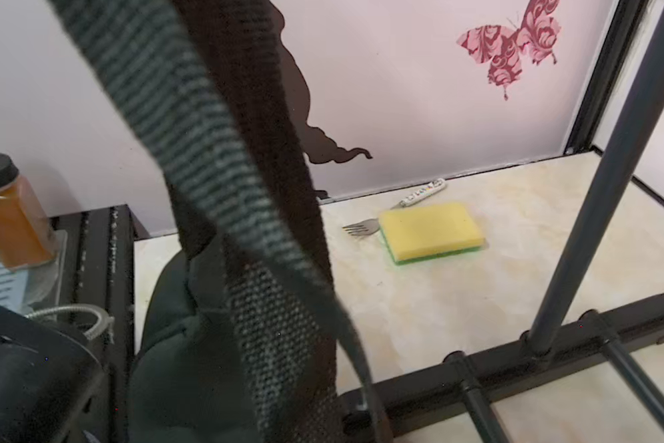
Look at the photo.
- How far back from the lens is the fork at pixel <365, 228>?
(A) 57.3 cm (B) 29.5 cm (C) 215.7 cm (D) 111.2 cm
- (A)
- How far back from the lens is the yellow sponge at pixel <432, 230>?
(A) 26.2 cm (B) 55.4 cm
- (B)
